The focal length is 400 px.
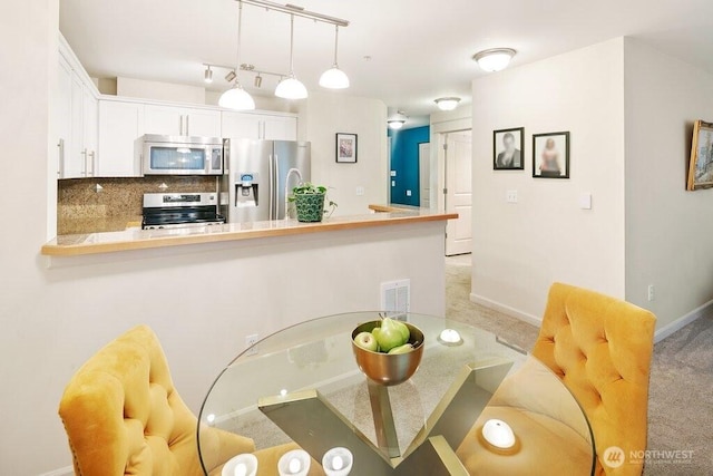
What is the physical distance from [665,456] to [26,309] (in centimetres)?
304

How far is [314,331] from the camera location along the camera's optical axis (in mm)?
1911

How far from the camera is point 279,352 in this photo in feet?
5.58

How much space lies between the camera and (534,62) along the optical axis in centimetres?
362

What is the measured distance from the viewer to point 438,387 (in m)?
1.47

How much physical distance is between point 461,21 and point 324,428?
8.96 feet

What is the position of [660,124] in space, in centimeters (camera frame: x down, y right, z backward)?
(-96, 255, -335)

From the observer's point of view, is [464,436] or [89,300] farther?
[89,300]

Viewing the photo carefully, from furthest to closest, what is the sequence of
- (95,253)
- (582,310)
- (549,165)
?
(549,165) > (95,253) > (582,310)

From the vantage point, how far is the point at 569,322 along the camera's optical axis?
148 centimetres

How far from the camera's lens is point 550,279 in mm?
3631

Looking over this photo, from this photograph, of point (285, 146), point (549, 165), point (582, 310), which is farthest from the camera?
point (285, 146)

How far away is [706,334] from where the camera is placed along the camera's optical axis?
3490 millimetres

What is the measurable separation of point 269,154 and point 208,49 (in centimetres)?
131

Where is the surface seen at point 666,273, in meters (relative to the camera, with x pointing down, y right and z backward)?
(0.32, 2.75, -3.53)

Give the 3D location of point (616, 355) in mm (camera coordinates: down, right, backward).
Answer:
(371, 826, -1264)

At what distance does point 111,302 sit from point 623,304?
2.11 metres

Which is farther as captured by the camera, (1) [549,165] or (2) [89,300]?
(1) [549,165]

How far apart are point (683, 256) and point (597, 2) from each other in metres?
2.60

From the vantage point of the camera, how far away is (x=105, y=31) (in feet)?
9.75

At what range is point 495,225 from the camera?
416 cm

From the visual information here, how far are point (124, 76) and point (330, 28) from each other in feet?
8.48

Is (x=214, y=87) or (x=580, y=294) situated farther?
(x=214, y=87)
